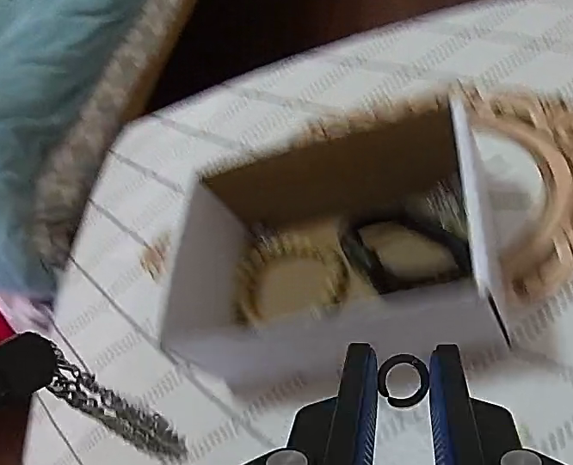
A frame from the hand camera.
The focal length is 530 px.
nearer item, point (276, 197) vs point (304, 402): point (304, 402)
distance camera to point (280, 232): 37.2 cm
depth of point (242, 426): 30.7 cm
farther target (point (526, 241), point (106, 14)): point (106, 14)
